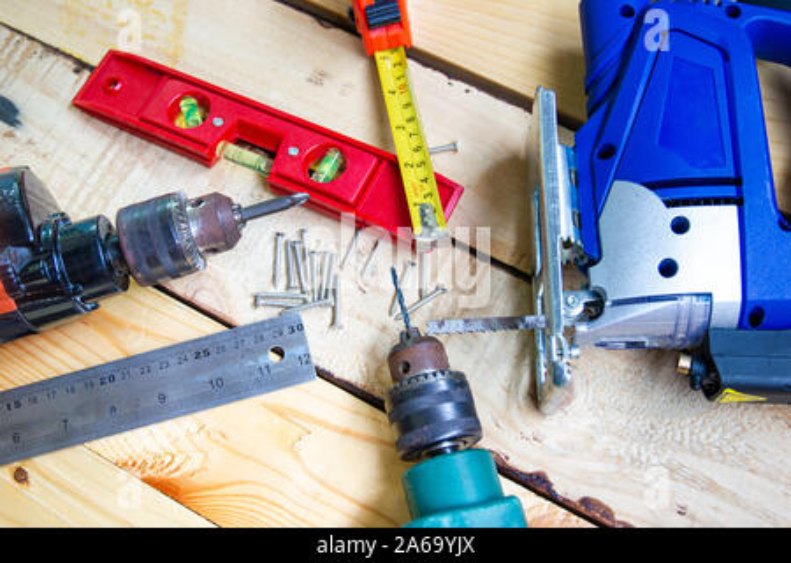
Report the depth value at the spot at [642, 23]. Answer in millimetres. ~529 mm
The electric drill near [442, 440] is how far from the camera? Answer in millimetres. ~494 mm
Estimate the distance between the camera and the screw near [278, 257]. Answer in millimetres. ~568 mm
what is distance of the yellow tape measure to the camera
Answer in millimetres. ~566 mm
